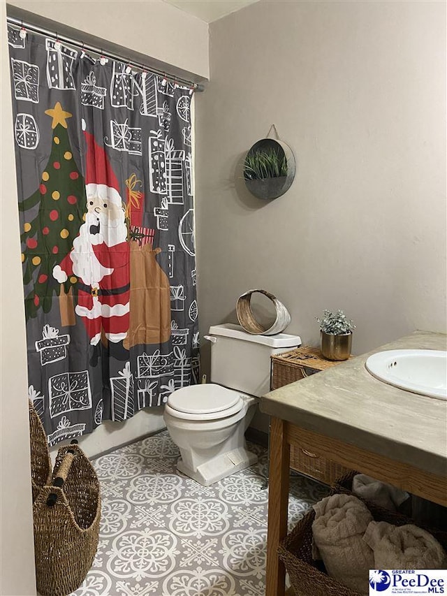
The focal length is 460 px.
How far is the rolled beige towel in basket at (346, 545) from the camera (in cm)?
136.4
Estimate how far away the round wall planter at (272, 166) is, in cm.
250.4
